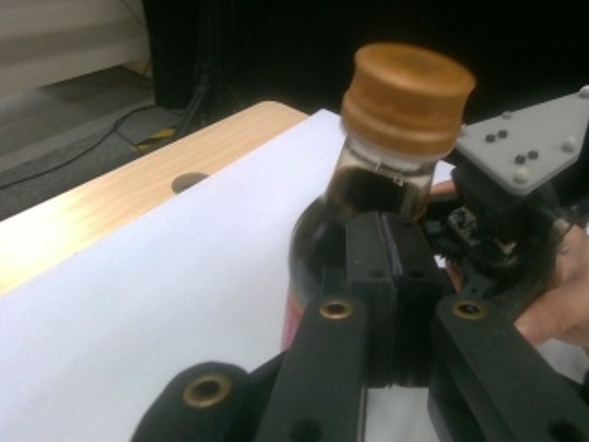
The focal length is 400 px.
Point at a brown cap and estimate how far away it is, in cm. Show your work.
Position in the image: (413, 87)
Endpoints: (351, 83), (461, 114)
Span in pixels = sqrt((461 - 351)**2 + (114 - 83)**2) = 114 px
True span ~ 3.5 cm
Distance from the camera = focal length * true span / span in pixels = 400 * 3.5 / 114 = 12.3 cm
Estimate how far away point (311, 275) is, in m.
0.16
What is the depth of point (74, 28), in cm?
137.7
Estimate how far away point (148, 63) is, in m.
2.02
